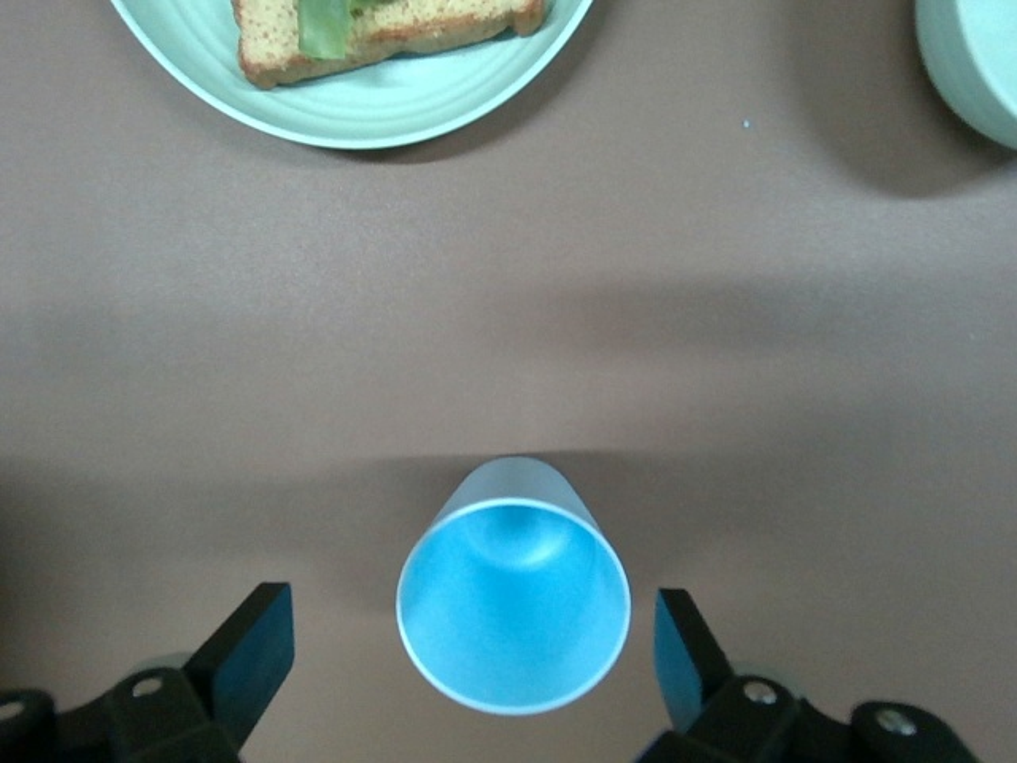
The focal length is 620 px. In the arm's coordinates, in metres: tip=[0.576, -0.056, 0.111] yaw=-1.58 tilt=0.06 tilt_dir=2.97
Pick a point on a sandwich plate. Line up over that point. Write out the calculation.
Sandwich plate: pixel (366, 108)
Going straight down, the gripper lands at: (493, 486)
Offset right in the picture ≈ -0.045 m
Offset up in the picture ≈ 0.162 m
Picture right, in the arm's axes = (cos(yaw), sin(yaw)) = (cos(-1.58), sin(-1.58)) = (-0.009, -1.000)
Picture up, in the arm's axes = (-sin(yaw), cos(yaw)) = (1.000, -0.009)
Move = offset right × picture right + offset up × picture up = -0.045 × (-0.009, -1.000) + 0.162 × (1.000, -0.009) = (0.162, 0.044) m
Goal = tip + move = (0.576, -0.056) + (0.162, 0.044) = (0.738, -0.012) m
Distance to move = √(0.162² + 0.044²) = 0.168 m
Lined up before the move (within 0.02 m)? 0.168 ≥ 0.02, so no
